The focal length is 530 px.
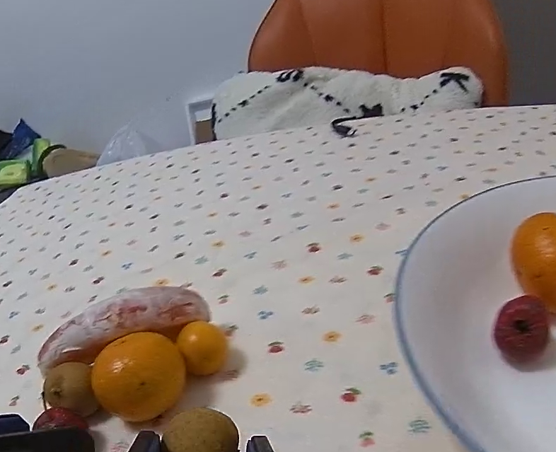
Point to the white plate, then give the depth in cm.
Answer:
(401, 291), 19.0 cm

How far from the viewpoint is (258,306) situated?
0.27m

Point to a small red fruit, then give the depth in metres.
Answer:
[523, 332], 0.182 metres

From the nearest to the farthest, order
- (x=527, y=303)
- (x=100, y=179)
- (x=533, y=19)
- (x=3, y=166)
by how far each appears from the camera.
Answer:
(x=527, y=303) → (x=100, y=179) → (x=533, y=19) → (x=3, y=166)

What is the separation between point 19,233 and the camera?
455 millimetres

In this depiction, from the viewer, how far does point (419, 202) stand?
33.2 centimetres

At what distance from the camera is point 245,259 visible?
314 mm

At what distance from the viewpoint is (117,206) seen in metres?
0.45

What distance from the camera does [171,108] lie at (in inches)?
70.96

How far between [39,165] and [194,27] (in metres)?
0.73

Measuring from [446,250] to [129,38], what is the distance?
5.598 ft

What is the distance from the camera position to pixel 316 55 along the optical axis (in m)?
0.95

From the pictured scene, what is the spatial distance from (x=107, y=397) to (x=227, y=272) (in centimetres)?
12.3

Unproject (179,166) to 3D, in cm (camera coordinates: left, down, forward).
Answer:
(9.3, -5.8, 50.3)

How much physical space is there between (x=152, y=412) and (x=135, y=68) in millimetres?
1722

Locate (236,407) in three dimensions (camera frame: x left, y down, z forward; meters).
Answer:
(0.016, 0.074, 0.208)

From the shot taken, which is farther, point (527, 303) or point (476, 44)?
point (476, 44)

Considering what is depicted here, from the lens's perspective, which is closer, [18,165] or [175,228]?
[175,228]

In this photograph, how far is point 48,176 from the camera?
1.71 m
